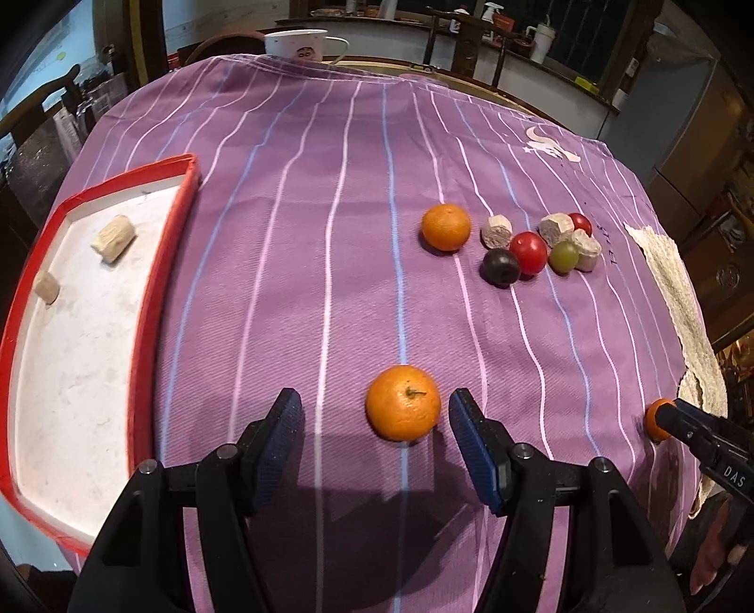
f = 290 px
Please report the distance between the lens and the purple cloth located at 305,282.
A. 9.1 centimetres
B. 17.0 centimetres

B

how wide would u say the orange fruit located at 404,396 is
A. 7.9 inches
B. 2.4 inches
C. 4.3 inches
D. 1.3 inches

D

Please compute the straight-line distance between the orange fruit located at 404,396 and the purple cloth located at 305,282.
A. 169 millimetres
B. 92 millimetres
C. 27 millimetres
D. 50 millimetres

B

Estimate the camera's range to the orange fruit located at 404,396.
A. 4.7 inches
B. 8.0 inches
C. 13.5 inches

A

